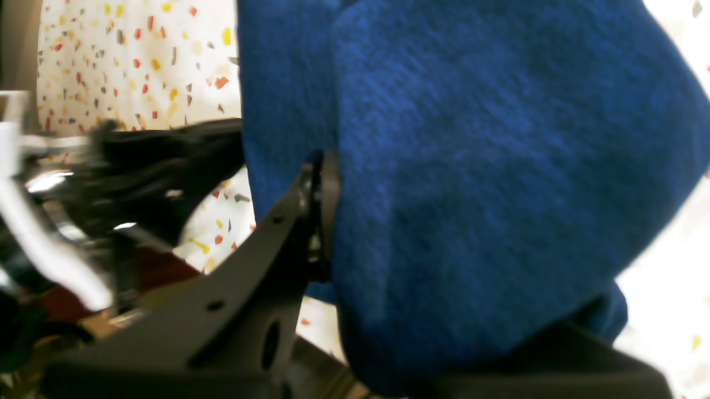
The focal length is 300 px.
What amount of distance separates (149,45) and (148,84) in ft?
0.112

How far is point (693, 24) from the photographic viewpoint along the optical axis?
10.6 centimetres

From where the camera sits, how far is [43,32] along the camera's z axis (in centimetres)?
37.3

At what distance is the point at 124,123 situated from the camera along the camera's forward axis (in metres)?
0.314

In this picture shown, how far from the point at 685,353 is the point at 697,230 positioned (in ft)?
0.175

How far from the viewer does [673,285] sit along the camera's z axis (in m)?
0.123

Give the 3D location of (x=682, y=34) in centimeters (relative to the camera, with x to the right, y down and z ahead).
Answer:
(11.9, -6.1, 10.8)

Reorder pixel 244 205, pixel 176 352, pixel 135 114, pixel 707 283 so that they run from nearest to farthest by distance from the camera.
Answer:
pixel 176 352, pixel 707 283, pixel 244 205, pixel 135 114

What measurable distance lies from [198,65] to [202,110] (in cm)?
3.5

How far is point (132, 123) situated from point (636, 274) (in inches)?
15.95

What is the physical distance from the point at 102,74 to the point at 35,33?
181 mm

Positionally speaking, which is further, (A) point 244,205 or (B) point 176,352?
(A) point 244,205

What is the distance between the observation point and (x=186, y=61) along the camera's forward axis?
251 mm

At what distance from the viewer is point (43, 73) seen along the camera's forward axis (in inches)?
15.49

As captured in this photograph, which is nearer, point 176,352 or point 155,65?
point 176,352

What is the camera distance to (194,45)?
24.3 cm

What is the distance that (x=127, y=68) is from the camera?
293 millimetres

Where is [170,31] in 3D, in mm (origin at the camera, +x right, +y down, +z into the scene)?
(-155, -141, 254)

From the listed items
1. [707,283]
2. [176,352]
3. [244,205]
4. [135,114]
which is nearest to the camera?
[176,352]

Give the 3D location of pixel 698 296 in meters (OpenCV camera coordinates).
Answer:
(0.138, 0.039, 0.119)

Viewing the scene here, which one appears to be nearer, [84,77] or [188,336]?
[188,336]

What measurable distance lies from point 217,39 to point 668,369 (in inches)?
12.80

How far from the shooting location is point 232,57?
22.5 cm
